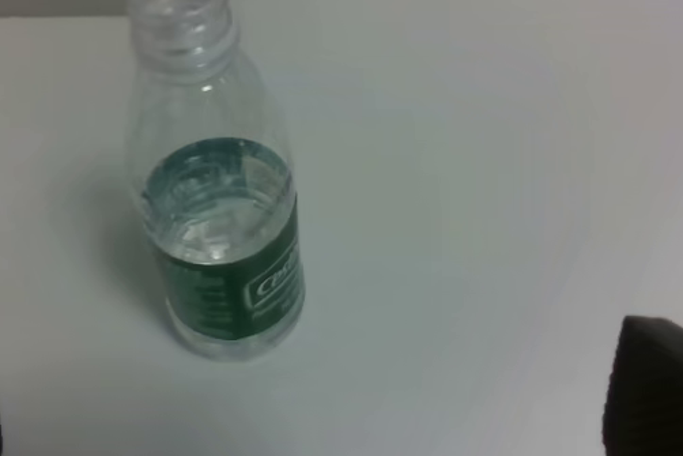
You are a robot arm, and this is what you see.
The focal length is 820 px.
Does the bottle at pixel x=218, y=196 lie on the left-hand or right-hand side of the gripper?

Left.

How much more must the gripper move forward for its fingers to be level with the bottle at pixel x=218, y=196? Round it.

6 inches.

